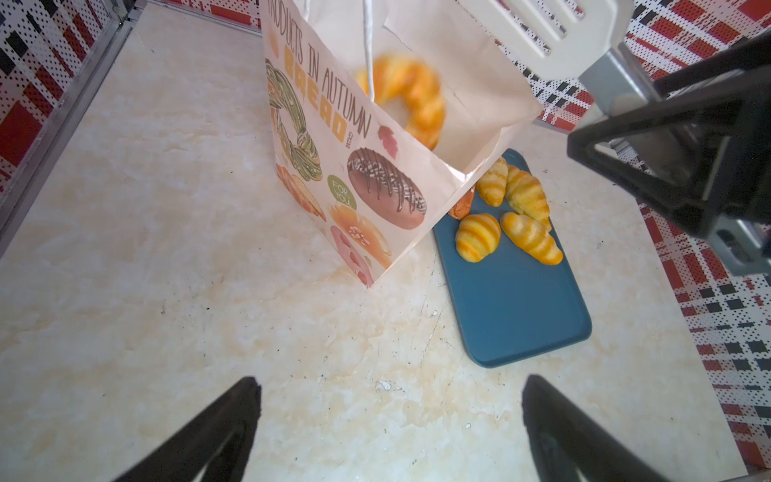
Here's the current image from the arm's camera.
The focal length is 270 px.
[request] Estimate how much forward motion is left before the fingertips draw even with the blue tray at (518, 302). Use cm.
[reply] Around 30.1 cm forward.
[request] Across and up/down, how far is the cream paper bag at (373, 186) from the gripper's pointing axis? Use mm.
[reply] Move 12 mm left and 21 mm up.
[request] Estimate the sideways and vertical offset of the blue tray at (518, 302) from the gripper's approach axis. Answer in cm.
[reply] Move the gripper 21.9 cm right and 20.9 cm down.
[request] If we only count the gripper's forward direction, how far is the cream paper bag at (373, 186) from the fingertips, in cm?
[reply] The cream paper bag at (373, 186): 16.2 cm.
